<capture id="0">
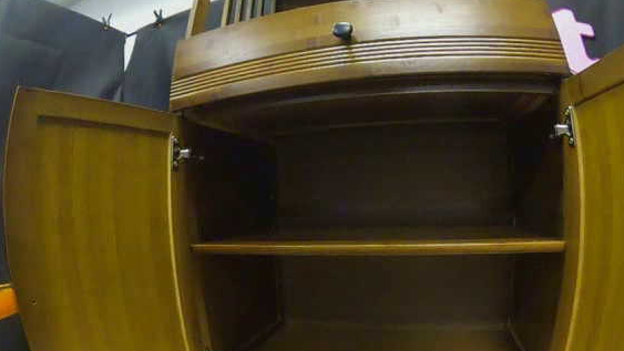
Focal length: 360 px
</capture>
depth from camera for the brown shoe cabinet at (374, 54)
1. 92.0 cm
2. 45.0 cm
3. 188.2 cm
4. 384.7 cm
2
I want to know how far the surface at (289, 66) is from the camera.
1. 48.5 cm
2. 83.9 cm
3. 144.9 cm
1
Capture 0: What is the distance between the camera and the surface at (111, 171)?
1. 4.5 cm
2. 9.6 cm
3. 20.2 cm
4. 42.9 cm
4
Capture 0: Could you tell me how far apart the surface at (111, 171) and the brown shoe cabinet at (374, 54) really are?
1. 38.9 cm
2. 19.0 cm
1
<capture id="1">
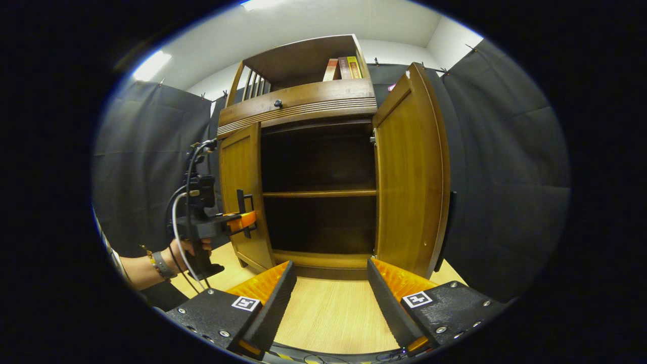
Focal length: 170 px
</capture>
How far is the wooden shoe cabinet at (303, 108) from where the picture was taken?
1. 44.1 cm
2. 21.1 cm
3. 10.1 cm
1
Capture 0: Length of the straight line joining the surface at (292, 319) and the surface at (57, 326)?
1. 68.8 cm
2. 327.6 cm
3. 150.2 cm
1
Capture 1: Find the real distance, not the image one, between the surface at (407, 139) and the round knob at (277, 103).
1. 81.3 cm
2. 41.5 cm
2
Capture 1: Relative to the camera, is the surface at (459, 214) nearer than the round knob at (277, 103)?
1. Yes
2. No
2
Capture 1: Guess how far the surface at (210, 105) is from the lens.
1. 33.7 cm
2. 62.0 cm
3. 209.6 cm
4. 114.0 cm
4
